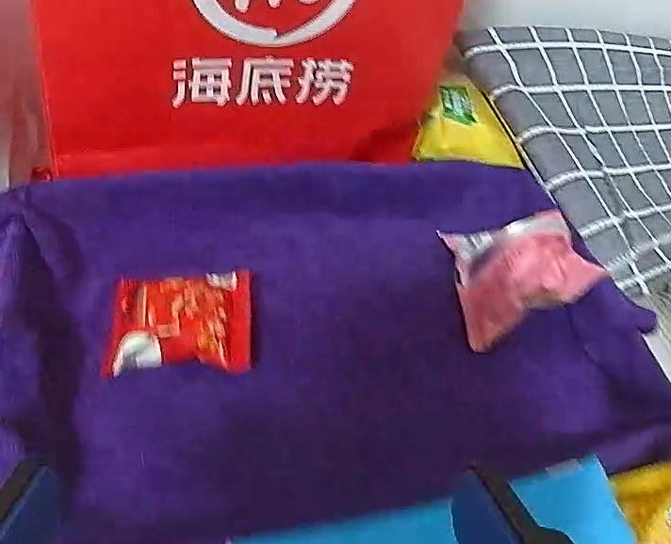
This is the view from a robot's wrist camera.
The spot at 327,44 is how far from the camera in millimeters?
Answer: Looking through the camera, the spot at 327,44 is about 283 mm away.
Depth estimate for the spot at 666,245, please. I need it in millimeters.
Answer: The spot at 666,245 lies at roughly 385 mm from the camera.
How much distance separates the camera from the spot at 580,21 in millimeters?
Answer: The distance between the lens and the spot at 580,21 is 469 mm.
I want to know how far the spot at 414,500 is from the spot at 19,252. I need it in millimeters.
Answer: The straight-line distance between the spot at 414,500 and the spot at 19,252 is 216 mm.
Estimate the real-world distance between the spot at 408,504 and the spot at 666,245. I need it in millimeters.
Answer: The straight-line distance between the spot at 408,504 and the spot at 666,245 is 289 mm.
Tell me the distance from the camera to the spot at 19,252. I need it in millimeters.
Answer: The estimated depth of the spot at 19,252 from the camera is 246 mm.
